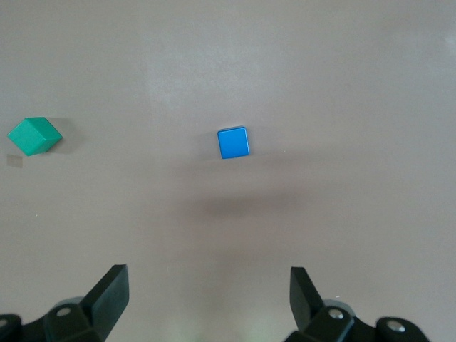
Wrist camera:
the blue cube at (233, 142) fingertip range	13.5 inches
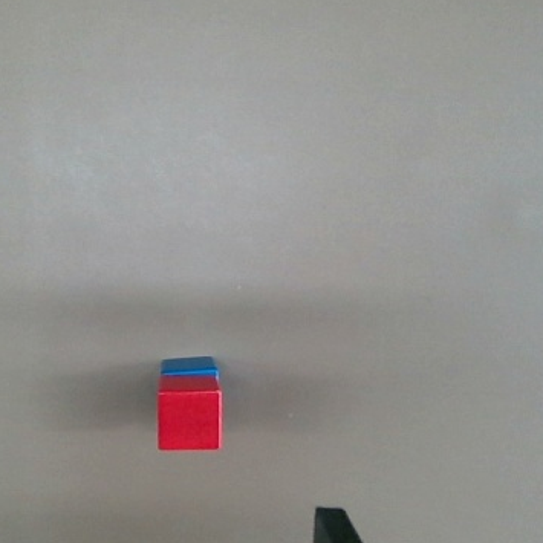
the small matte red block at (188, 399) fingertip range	11.7 inches
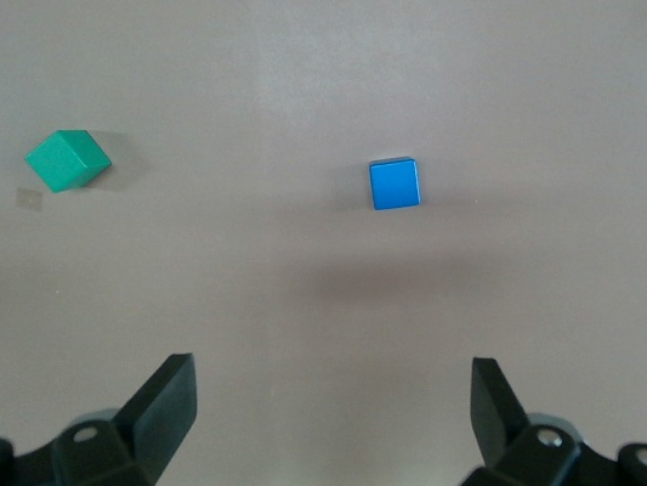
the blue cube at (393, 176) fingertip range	13.9 inches
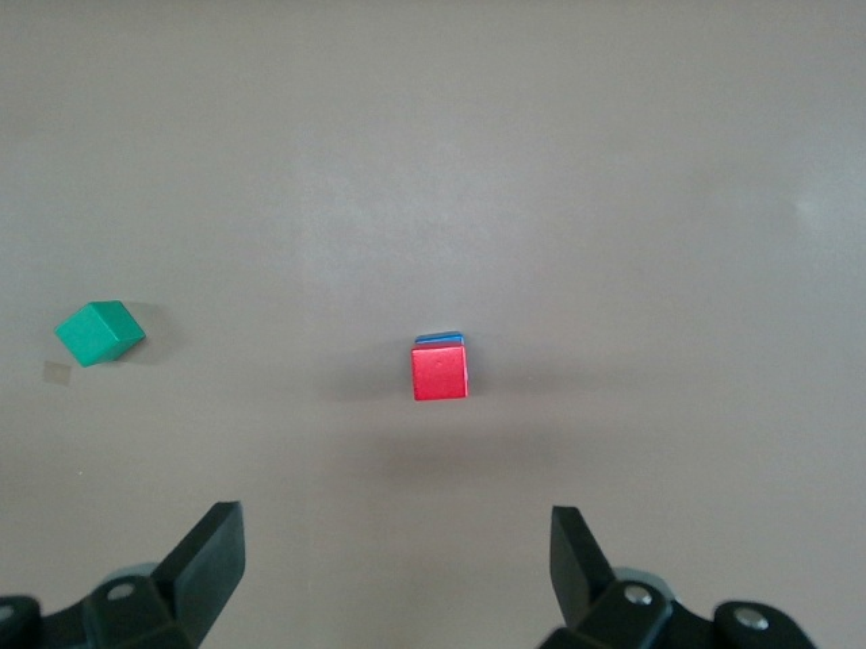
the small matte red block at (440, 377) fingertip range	12.5 inches
